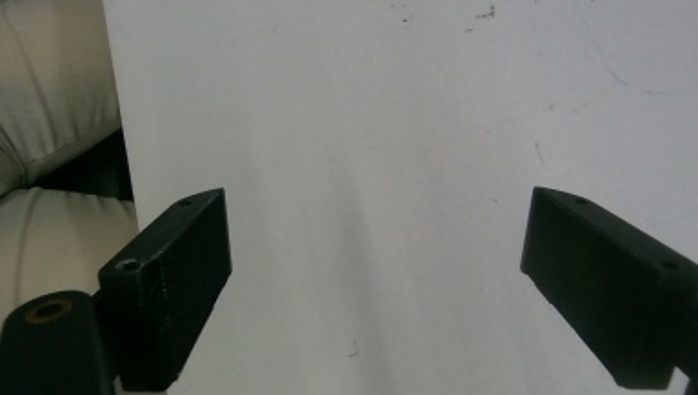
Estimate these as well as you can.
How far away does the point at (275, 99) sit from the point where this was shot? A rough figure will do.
239 mm
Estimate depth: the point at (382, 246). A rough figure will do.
223 mm
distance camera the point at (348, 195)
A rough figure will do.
228 mm
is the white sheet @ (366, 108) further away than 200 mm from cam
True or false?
true
